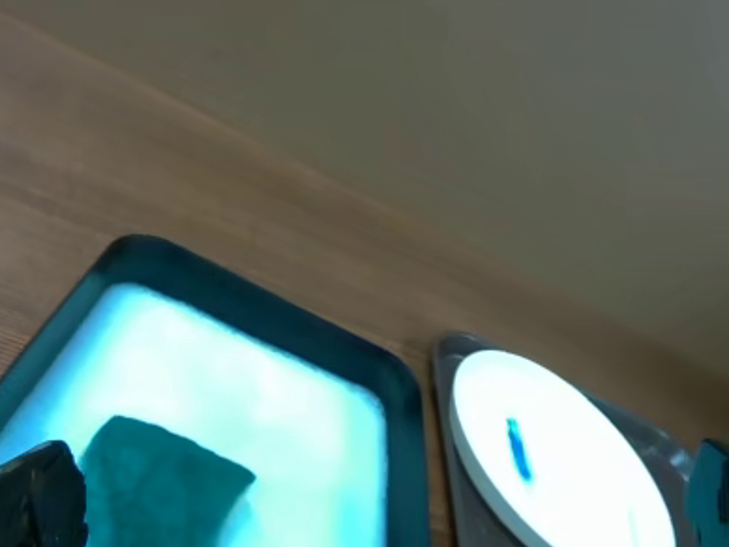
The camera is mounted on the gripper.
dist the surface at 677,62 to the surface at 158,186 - 0.489 metres
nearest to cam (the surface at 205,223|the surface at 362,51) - the surface at 205,223
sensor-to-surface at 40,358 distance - 0.263 metres
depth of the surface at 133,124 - 0.493 metres
